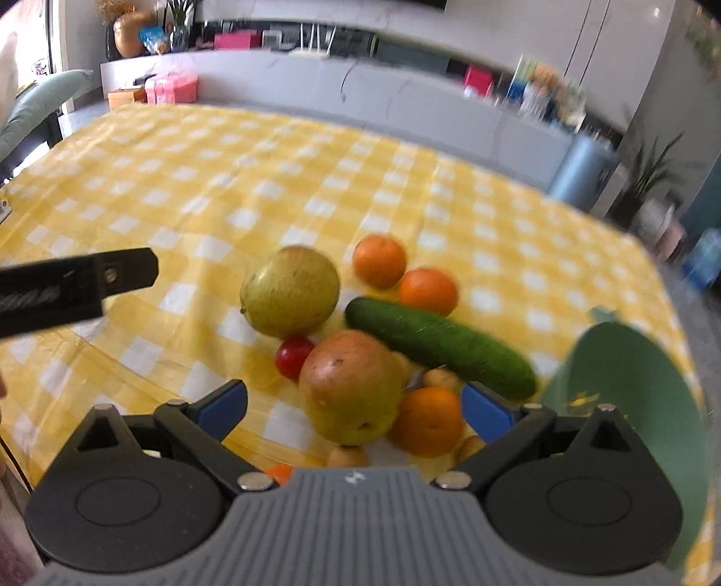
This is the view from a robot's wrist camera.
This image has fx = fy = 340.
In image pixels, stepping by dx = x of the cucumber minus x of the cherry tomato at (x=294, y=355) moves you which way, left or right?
Right
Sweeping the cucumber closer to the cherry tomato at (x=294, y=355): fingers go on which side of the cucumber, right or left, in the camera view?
Right
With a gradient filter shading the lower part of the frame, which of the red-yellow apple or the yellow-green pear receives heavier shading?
The red-yellow apple
